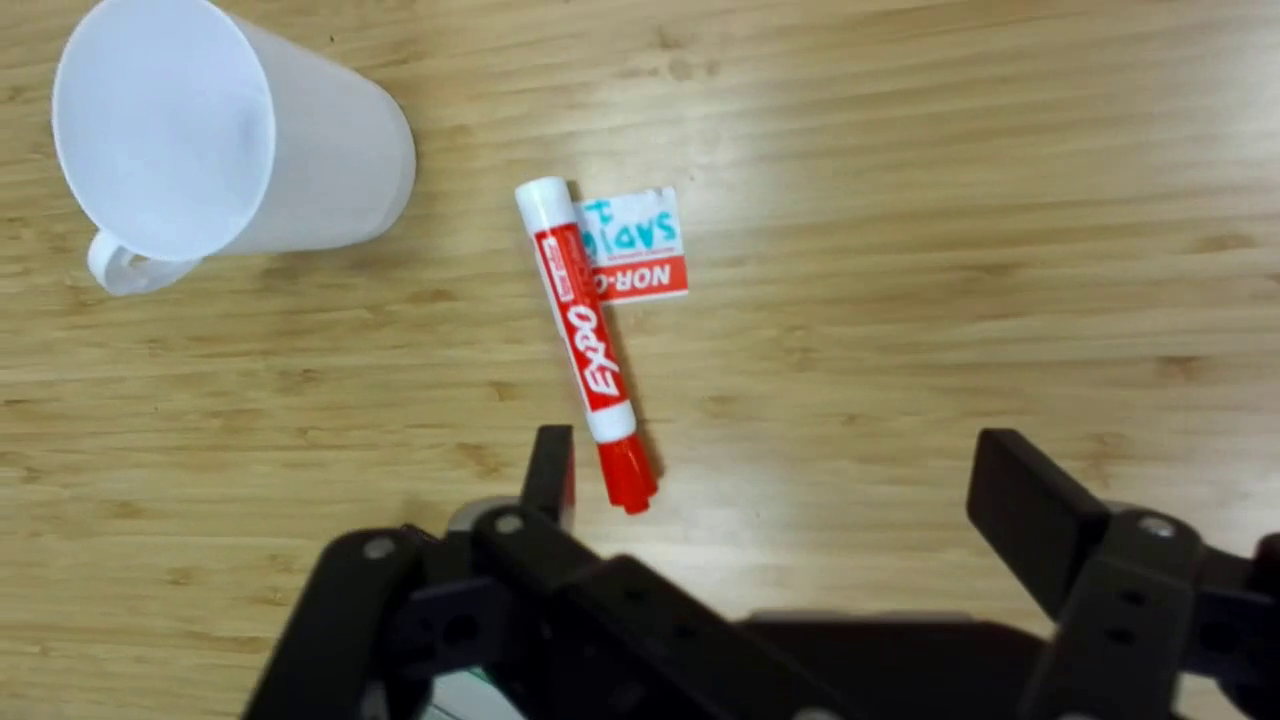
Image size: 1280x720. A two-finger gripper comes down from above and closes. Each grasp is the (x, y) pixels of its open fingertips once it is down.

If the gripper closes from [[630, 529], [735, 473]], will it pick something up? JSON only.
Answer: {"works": false, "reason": "slips"}

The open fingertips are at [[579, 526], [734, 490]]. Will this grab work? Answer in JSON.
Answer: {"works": false, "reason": "off_balance"}

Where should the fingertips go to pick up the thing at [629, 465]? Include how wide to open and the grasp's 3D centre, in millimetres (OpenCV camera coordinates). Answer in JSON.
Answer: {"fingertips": [[551, 360], [646, 333]], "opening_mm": 38, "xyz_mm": [-15, -6, 270]}

